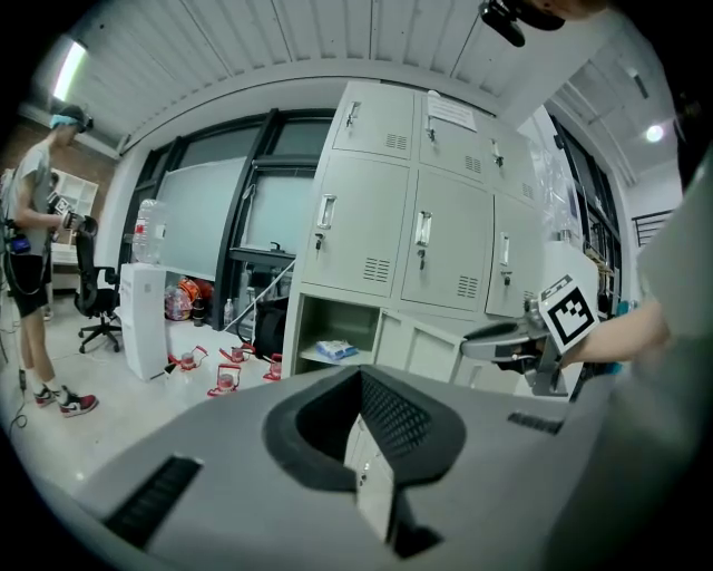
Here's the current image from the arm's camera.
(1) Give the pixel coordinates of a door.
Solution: (x=429, y=355)
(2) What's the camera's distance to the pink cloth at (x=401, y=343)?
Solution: I don't see any pink cloth in this image.
